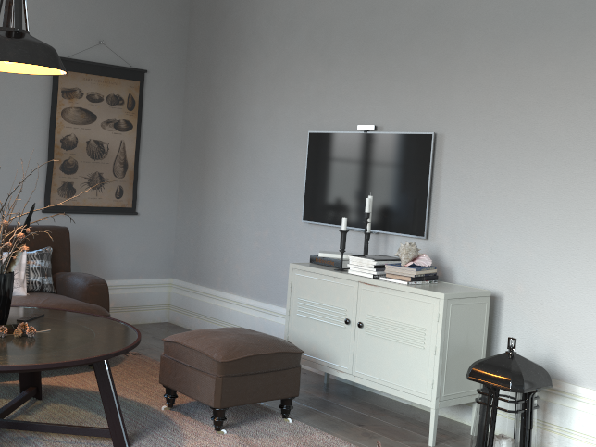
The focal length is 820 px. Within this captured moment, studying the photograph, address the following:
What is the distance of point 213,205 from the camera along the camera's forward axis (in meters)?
6.33

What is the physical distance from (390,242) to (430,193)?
16.6 inches

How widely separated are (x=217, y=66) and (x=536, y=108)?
9.37 feet

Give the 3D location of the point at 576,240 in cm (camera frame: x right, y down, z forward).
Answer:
(136, 8, 405)

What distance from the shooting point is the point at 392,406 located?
185 inches

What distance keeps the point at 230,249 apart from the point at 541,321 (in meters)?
2.64

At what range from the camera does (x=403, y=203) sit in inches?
190

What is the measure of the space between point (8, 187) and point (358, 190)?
2.51 m

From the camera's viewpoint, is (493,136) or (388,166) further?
(388,166)

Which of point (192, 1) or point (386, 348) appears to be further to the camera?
point (192, 1)

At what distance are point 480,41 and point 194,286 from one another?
3.08 m

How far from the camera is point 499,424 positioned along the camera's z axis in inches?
148

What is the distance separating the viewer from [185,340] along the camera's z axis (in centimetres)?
412

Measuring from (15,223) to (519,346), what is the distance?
3573 mm

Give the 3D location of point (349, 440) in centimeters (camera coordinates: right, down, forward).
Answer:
(25, 106, 405)

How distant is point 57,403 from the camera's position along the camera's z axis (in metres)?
4.24

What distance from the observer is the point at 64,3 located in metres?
5.90

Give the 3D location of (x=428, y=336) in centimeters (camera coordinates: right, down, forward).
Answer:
(64, 56, 407)

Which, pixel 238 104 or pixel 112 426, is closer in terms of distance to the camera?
pixel 112 426

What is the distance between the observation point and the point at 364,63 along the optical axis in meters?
5.14

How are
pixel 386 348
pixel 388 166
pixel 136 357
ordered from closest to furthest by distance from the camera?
pixel 386 348 → pixel 388 166 → pixel 136 357

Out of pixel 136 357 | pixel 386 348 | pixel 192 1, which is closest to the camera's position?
pixel 386 348

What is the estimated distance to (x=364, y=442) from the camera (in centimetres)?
403
